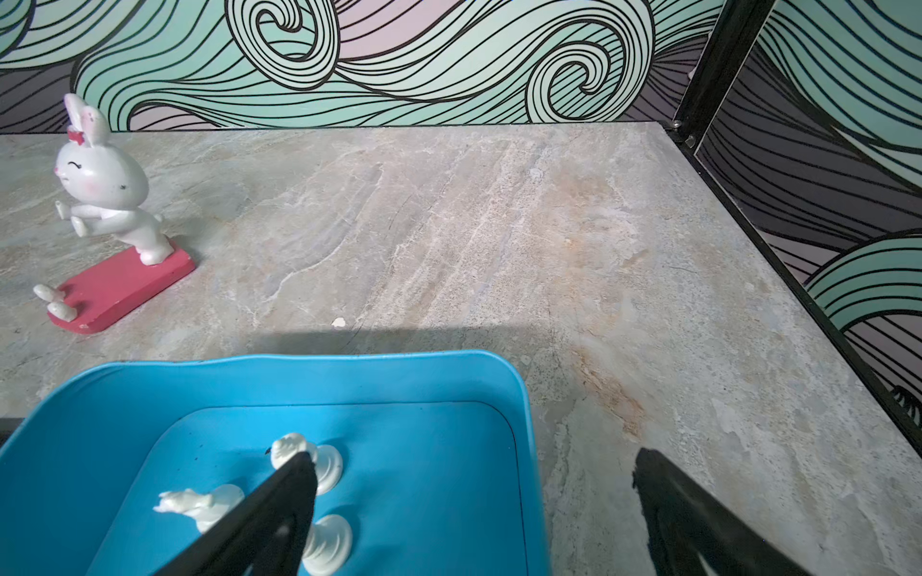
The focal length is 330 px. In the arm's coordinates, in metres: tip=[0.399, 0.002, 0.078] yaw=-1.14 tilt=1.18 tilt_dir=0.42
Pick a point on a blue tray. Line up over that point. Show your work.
Blue tray: at (142, 428)
Where the gripper would land: (467, 510)
Error right in the image ≈ -0.152 m
Error up in the image ≈ 0.028 m
Image right, in the arm's axes = (cos(yaw), sin(yaw)) = (cos(-1.14), sin(-1.14)) = (0.418, -0.909)
Image up, in the arm's axes = (-sin(yaw), cos(yaw)) = (0.909, 0.418)
Move = error right · image right + error up · image up = -0.152 · (0.418, -0.909) + 0.028 · (0.909, 0.418) = (-0.038, 0.150) m
Goal = tip + move = (0.399, 0.002) + (-0.038, 0.150) = (0.361, 0.152) m
Distance to move = √((-0.038)² + 0.150²) = 0.155 m
Lined up before the move (within 0.02 m)? 0.155 ≥ 0.02, so no
